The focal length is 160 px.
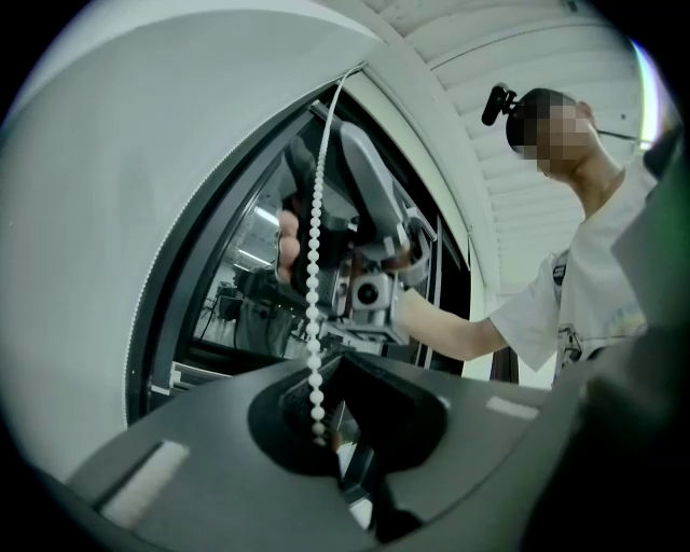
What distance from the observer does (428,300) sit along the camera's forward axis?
2.117 feet

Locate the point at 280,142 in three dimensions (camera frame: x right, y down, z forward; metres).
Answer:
(-0.135, -0.280, 0.279)

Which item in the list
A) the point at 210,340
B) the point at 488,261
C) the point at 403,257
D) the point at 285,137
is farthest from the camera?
the point at 488,261

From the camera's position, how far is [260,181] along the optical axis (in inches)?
10.36

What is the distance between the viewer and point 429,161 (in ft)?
2.76

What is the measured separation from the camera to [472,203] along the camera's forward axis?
1127 mm

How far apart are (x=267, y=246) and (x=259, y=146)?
0.20 meters

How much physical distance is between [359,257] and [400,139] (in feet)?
2.58

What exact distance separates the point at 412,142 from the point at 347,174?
953 millimetres

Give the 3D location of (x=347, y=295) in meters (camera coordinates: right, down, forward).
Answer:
(0.003, 0.019, 0.135)

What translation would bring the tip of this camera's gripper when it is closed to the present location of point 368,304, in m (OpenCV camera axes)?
(0.010, -0.030, 0.012)

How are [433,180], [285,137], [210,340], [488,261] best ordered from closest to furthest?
[210,340] < [285,137] < [433,180] < [488,261]

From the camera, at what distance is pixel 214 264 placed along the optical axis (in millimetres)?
214

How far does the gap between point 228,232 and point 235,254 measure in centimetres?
4.0

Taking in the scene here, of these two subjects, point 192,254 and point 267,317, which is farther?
point 267,317

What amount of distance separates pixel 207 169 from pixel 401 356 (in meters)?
0.71

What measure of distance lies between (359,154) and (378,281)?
0.280ft

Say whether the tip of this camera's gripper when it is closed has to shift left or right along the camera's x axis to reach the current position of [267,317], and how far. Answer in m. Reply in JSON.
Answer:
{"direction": "left", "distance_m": 0.147}

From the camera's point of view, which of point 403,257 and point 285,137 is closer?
point 403,257

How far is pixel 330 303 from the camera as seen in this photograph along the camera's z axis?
0.428 feet

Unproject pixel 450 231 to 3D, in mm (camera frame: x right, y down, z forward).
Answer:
(668, -268, 901)

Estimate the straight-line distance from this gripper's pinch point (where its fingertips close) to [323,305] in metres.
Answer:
0.04

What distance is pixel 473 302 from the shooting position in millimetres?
1269

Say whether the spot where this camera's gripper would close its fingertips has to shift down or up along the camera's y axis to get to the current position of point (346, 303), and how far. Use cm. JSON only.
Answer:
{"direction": "up", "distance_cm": 2.8}

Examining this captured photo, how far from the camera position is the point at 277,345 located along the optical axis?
281mm

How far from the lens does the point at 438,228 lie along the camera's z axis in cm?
75.6

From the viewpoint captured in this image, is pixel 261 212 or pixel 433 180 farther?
pixel 433 180
